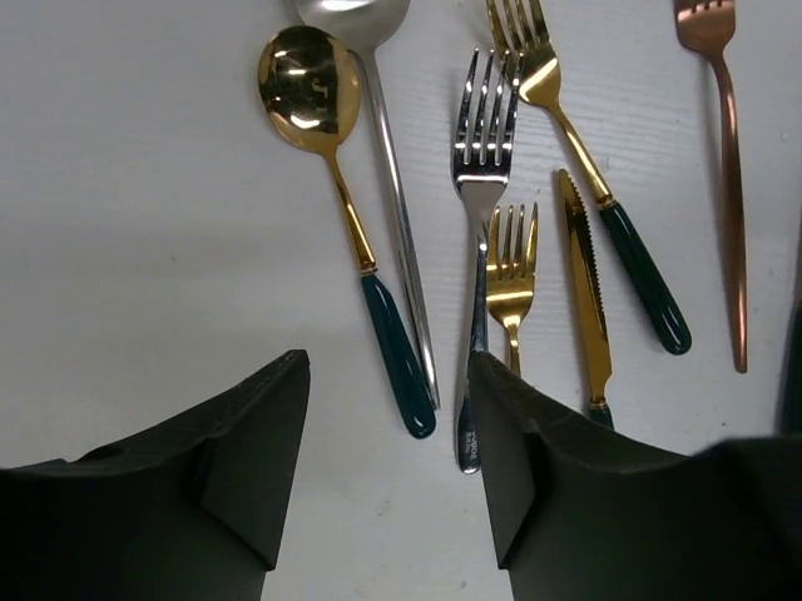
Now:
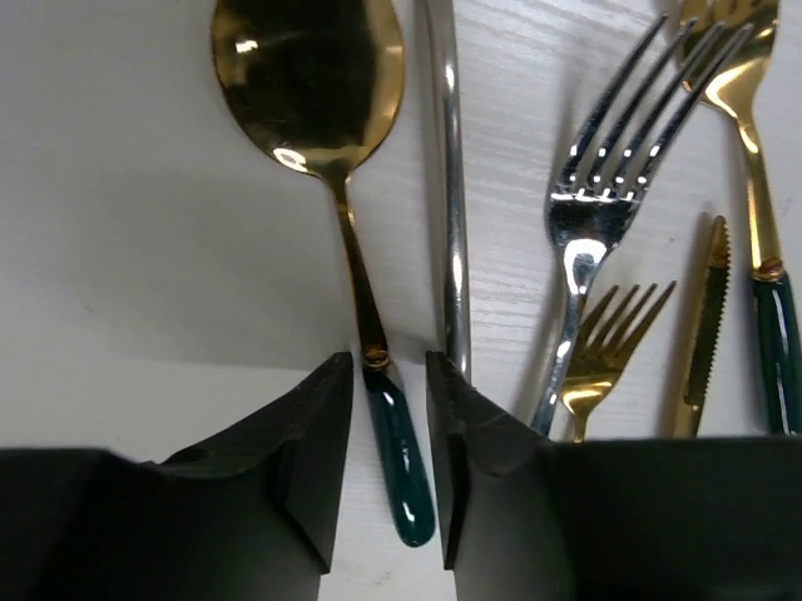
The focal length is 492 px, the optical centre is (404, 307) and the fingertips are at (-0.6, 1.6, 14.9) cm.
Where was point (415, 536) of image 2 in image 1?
[420, 430]
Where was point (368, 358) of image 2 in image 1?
[363, 267]
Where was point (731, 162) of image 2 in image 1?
[558, 136]
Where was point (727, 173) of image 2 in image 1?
[558, 143]
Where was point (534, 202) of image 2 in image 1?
[444, 169]
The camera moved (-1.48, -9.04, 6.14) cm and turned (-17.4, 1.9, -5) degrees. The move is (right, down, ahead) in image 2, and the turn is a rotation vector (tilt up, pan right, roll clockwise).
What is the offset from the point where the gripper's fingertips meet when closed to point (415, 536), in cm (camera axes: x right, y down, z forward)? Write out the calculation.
Match in image 1: (420, 430)
Lens distortion: small
With the camera's turn undone = (420, 430) rotated by (17.4, -1.9, 5) degrees = (399, 278)
Shift in y = 278 - 536 = -258 px
Pixels from centre = 278 - 307 = -29 px
Depth = (focal length * move down - pixels from centre * move ahead) / shift = (492 * (-9.04) - (-29) * 6.14) / (-258) = (-4447.68 - (-178.06)) / (-258) = -4269.62 / (-258) = 16.5 cm
Right of the camera = (x - centre x) * depth / focal length = (415 - 404) * 16.5 / 492 = 0.4 cm
Down from the camera = (y - centre y) * depth / focal length = (536 - 307) * 16.5 / 492 = 7.7 cm
From the fingertips = (right, down, depth) - fingertips = (0.4, 7.7, 16.5) - (-0.6, 1.6, 14.9) = (1.0, 6.1, 1.6) cm
Would closing now pinch that exact spot? no
